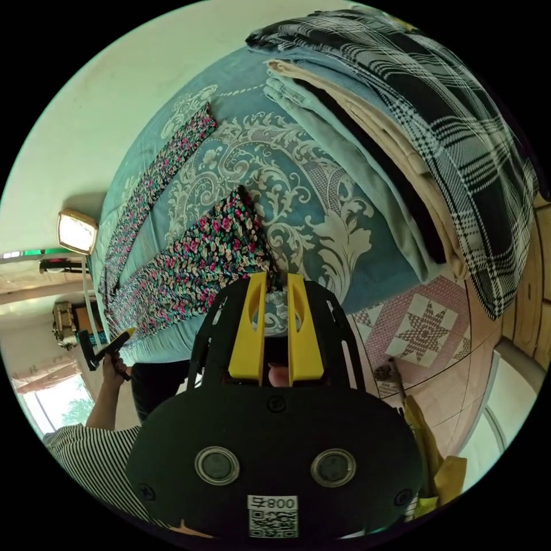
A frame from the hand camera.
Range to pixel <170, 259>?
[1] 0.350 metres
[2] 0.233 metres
[1] 0.350 metres
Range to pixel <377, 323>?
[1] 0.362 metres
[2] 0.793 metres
[2] 0.793 metres
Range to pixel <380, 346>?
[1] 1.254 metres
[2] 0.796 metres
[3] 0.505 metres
[2] 0.796 metres
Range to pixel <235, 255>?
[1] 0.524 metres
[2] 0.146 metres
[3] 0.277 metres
[3] 0.277 metres
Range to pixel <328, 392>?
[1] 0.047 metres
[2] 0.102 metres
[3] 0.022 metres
[1] 0.047 metres
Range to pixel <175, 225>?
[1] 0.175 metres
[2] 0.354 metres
[2] 0.354 metres
